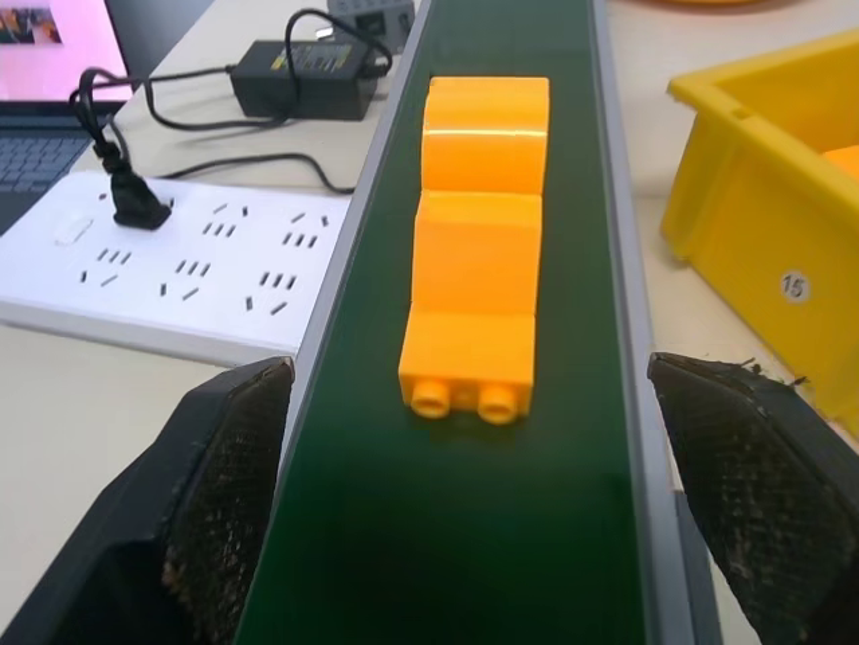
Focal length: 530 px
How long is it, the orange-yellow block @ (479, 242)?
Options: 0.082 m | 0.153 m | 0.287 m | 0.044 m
0.082 m

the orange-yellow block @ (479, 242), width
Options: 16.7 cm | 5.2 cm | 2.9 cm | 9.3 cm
2.9 cm

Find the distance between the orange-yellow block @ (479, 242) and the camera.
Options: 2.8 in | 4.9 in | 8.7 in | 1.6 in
4.9 in

